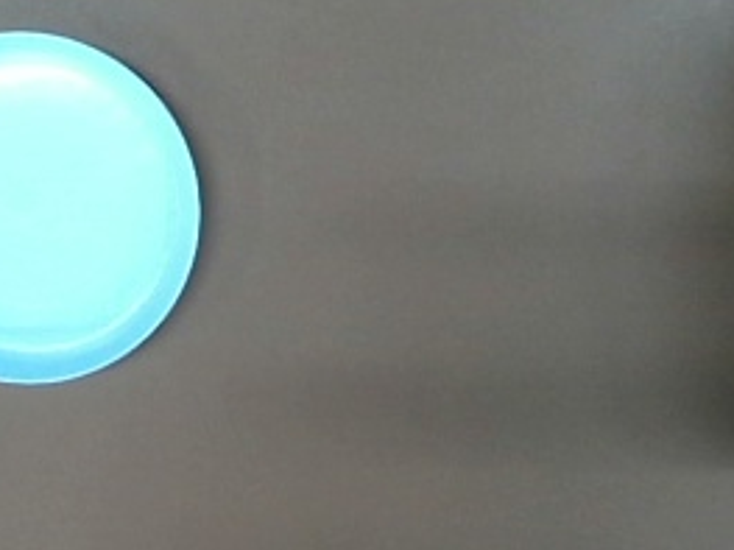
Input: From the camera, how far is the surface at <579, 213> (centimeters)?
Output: The depth is 61.1 centimeters.
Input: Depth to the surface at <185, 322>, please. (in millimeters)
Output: I'd estimate 592 millimeters.
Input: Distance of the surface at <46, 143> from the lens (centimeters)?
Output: The depth is 56.0 centimeters.
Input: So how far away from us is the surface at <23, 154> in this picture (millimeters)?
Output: 560 millimeters.
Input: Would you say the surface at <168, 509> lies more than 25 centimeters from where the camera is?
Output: yes
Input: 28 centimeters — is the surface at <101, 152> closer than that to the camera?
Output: no
